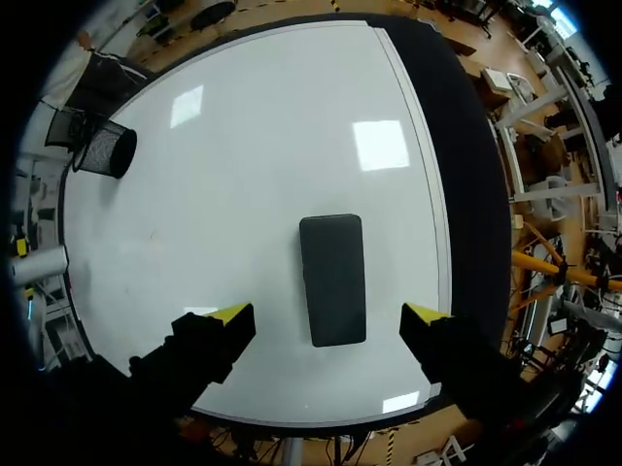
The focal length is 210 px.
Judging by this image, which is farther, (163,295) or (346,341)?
(163,295)

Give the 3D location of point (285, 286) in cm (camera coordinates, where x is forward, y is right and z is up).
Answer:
(19.4, -3.7, -5.3)

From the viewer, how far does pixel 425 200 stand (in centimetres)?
18.8

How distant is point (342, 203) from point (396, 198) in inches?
2.08

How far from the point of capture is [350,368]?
0.197 m

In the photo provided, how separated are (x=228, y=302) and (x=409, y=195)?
21.8 cm

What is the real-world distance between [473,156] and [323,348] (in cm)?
28.4

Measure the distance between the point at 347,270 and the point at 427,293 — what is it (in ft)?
0.351

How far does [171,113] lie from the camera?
0.614ft

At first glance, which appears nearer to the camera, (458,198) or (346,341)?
(346,341)

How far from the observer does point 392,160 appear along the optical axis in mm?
187

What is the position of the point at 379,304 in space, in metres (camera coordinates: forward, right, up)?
(0.193, 0.057, -0.072)

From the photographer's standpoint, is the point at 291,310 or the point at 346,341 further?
the point at 291,310

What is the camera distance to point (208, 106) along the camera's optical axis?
18.7 cm

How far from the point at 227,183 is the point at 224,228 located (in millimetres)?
47

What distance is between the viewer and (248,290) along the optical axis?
195mm

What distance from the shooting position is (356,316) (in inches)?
6.01

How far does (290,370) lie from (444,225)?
23.7 cm

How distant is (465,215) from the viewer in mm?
189

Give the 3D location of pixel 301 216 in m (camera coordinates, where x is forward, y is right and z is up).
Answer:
(0.190, -0.020, 0.016)

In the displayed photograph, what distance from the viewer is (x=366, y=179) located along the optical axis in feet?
0.617
